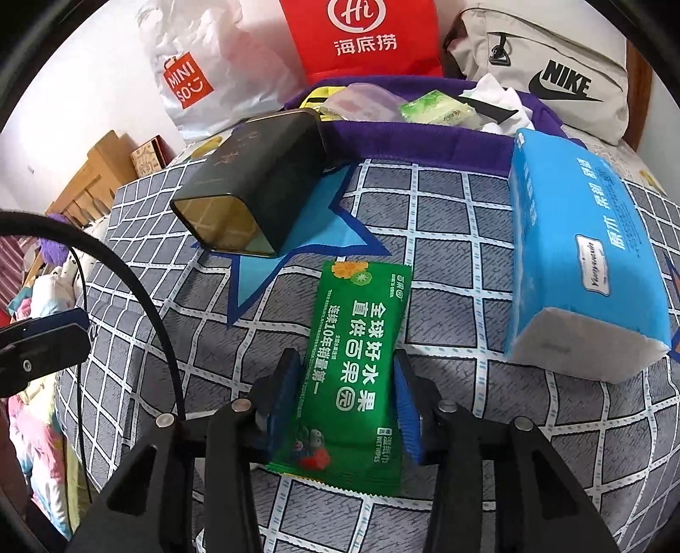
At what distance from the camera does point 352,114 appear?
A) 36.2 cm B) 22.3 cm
B
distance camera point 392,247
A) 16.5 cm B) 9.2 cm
A
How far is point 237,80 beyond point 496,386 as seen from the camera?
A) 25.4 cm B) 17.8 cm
B
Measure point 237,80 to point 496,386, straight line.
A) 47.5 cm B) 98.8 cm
A
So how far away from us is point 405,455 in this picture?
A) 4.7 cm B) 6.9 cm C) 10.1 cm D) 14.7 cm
C
